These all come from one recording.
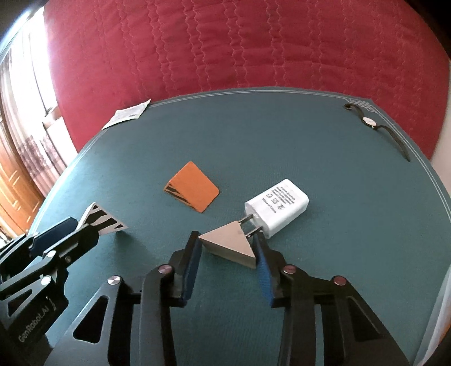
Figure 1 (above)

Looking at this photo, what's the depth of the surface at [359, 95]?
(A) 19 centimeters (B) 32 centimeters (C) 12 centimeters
(B) 32 centimeters
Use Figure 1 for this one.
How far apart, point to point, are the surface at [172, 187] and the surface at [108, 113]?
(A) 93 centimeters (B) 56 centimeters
(B) 56 centimeters
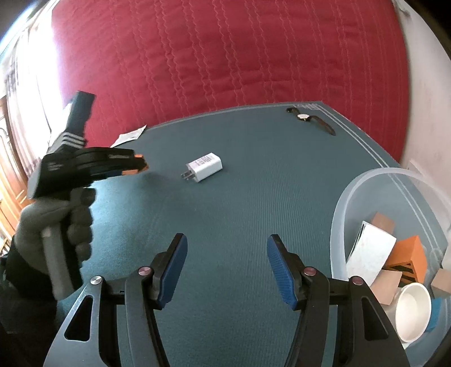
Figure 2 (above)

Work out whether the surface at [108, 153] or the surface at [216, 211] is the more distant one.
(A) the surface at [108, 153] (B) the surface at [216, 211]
(B) the surface at [216, 211]
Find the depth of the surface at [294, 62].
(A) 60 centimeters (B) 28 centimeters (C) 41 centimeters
(C) 41 centimeters
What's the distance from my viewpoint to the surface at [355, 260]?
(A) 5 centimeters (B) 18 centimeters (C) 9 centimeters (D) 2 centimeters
(C) 9 centimeters
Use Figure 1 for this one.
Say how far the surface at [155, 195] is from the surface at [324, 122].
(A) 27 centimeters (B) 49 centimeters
(A) 27 centimeters
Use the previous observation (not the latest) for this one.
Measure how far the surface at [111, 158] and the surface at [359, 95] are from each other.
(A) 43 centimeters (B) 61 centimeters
(B) 61 centimeters
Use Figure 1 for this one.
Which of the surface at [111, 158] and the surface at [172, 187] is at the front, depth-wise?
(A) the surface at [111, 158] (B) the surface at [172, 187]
(B) the surface at [172, 187]
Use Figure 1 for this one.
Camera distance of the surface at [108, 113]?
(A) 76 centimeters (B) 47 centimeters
(B) 47 centimeters
